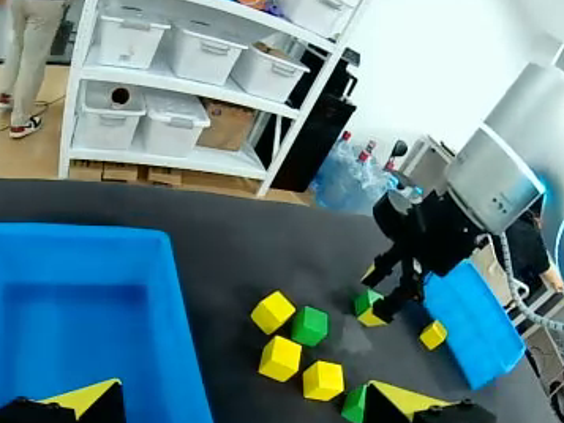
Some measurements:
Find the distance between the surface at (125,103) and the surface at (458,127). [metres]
roughly 2.78 m

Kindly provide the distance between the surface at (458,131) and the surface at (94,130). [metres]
Looks like 2.96 m.

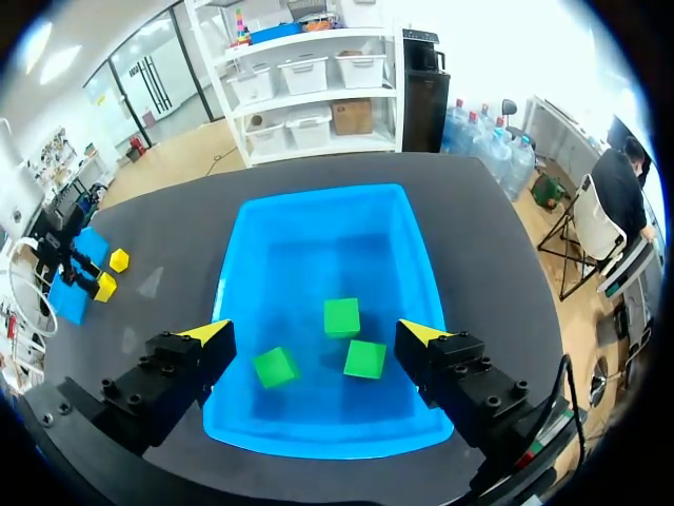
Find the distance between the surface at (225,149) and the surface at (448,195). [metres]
roughly 2.27 m

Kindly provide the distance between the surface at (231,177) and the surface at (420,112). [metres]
Looks like 1.37 m.

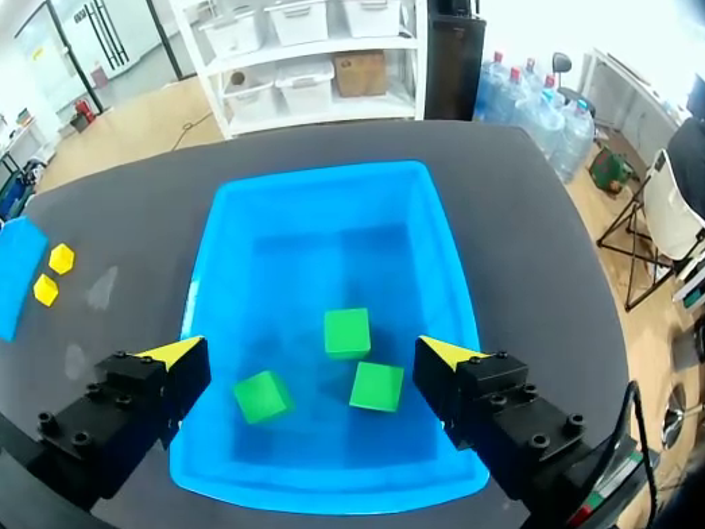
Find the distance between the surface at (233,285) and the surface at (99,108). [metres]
roughly 4.41 m

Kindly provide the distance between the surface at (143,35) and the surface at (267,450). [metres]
Looks like 3.86 m.

